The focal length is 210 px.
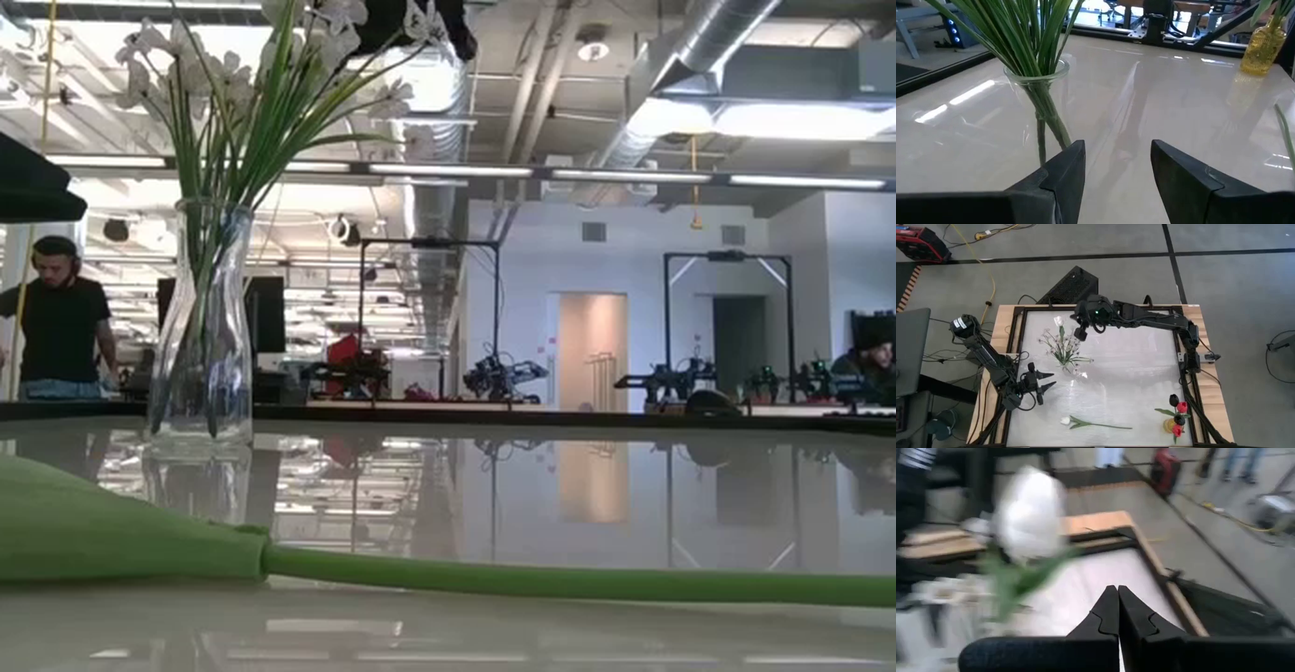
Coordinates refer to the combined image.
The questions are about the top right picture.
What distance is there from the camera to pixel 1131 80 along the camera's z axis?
0.521 metres

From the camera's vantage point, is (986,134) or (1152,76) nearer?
(986,134)

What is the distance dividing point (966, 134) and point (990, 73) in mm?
245

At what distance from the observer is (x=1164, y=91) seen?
1.566 feet

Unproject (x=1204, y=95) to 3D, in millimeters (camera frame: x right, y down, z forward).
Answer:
(250, -37, 469)

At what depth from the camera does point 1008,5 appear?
99 millimetres

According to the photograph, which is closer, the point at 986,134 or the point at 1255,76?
the point at 986,134

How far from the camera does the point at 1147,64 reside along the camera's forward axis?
614 millimetres

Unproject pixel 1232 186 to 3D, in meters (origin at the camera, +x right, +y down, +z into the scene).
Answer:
(0.040, 0.022, 0.059)

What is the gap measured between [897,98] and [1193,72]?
691 millimetres

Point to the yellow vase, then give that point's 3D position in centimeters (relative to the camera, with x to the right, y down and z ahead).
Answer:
[1264, 40], at (43.6, -18.4, 52.6)

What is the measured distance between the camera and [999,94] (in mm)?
440

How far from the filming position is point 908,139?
0.314m

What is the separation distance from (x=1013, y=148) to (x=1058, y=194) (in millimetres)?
270

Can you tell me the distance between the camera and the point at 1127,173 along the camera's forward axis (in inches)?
10.86

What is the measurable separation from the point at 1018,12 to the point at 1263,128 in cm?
44.5

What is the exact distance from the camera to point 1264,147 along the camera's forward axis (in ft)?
1.081

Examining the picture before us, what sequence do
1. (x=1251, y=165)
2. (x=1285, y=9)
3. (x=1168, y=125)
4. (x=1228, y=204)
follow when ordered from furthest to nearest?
1. (x=1285, y=9)
2. (x=1168, y=125)
3. (x=1251, y=165)
4. (x=1228, y=204)
